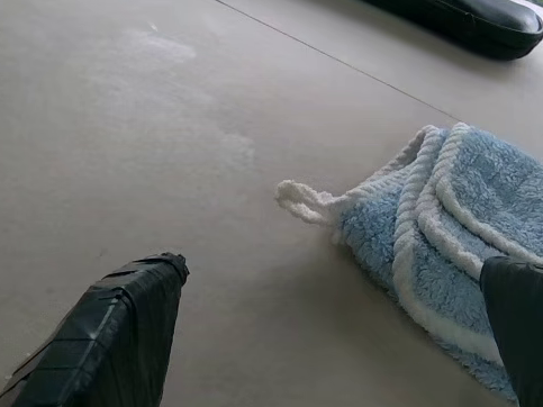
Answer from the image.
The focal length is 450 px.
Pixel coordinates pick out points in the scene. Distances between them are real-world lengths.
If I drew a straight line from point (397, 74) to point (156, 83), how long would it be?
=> ~0.165 metres
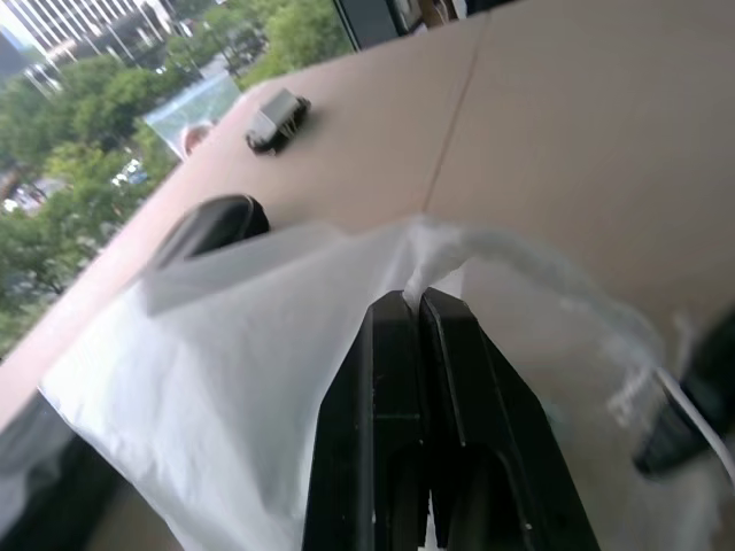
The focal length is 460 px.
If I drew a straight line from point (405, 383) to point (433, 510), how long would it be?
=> ~0.019 metres
